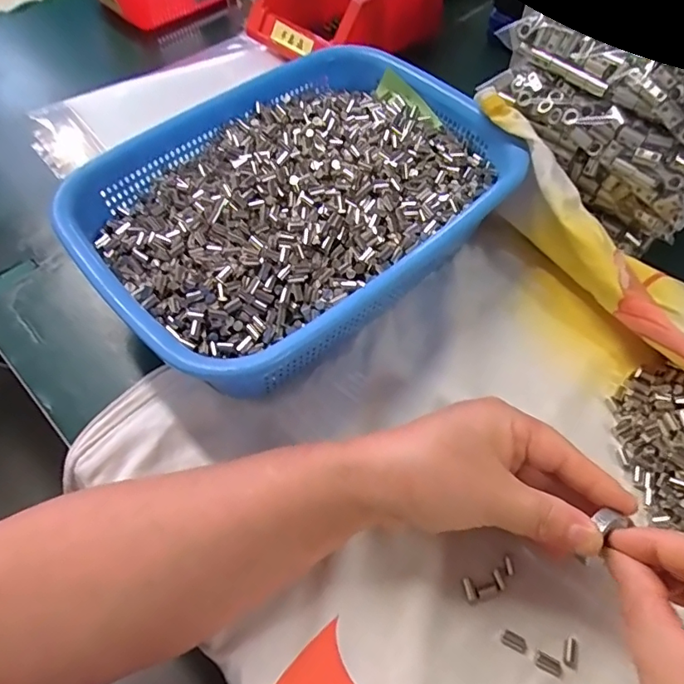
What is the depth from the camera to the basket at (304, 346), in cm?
35.9
